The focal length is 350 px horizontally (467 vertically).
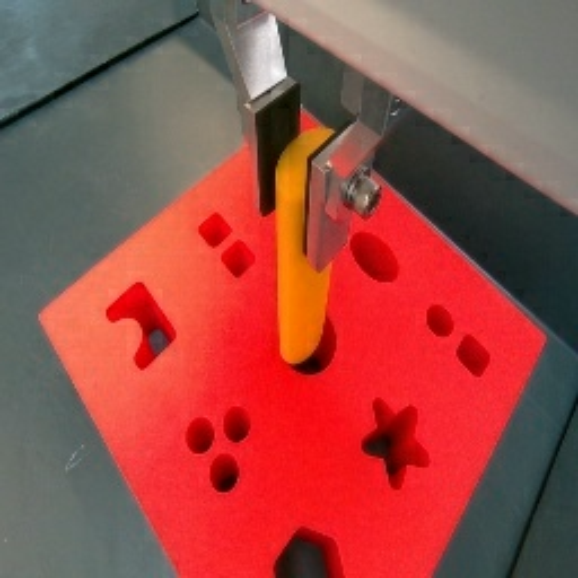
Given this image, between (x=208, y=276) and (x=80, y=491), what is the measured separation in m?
0.130

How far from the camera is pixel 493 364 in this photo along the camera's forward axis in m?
0.217

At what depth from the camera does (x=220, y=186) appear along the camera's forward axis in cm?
26.1

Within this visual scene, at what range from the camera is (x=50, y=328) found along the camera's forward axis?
0.208 metres

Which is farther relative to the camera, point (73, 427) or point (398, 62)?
point (73, 427)

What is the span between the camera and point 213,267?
232mm

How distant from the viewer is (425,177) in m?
0.311

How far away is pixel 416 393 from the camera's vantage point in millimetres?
206

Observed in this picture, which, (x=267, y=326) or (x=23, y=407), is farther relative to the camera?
(x=23, y=407)

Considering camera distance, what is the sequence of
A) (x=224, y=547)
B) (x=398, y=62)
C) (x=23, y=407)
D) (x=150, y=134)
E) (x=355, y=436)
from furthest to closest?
1. (x=150, y=134)
2. (x=23, y=407)
3. (x=355, y=436)
4. (x=224, y=547)
5. (x=398, y=62)

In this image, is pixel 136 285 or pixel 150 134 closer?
pixel 136 285

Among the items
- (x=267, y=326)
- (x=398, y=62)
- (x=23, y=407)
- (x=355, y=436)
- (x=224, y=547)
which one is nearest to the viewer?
(x=398, y=62)

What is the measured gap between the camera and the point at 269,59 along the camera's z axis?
127 millimetres

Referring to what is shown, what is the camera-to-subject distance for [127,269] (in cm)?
22.7

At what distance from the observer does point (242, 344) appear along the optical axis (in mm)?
212

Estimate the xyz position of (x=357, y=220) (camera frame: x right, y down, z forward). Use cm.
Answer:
(5.5, -3.7, 25.5)

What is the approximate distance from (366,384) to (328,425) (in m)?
0.030

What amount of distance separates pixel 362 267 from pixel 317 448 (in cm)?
12.0

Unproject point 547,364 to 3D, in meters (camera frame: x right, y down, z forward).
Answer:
(0.208, 0.045, 0.274)

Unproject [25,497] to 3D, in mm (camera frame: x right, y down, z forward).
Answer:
(-159, 97, 217)

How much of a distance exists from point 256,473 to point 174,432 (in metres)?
0.047

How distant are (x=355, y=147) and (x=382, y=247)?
0.151 metres

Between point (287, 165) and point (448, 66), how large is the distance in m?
0.083
